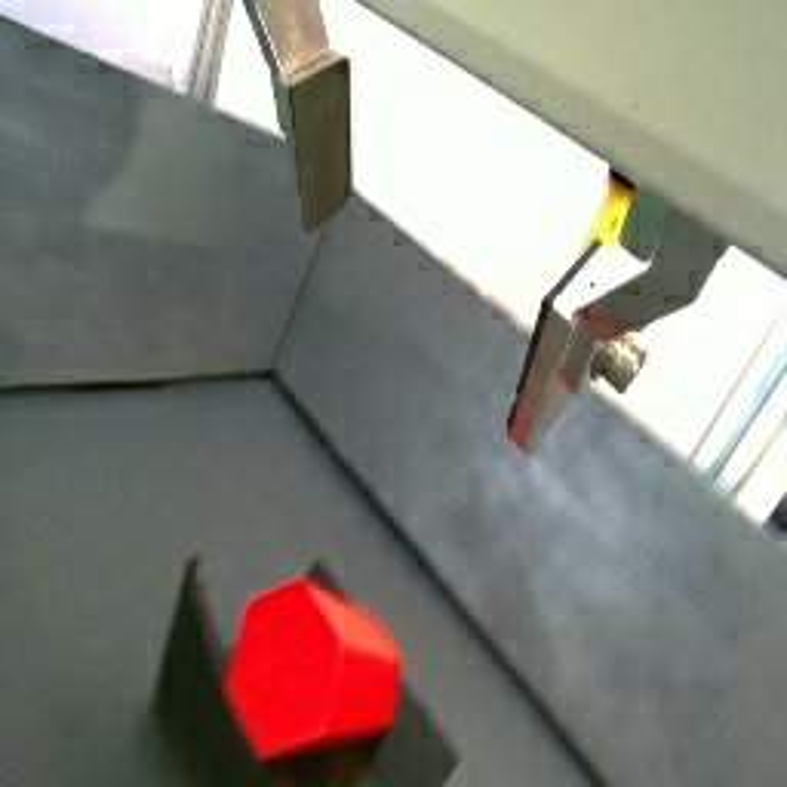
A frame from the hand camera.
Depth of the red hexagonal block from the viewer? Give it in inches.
7.2 in
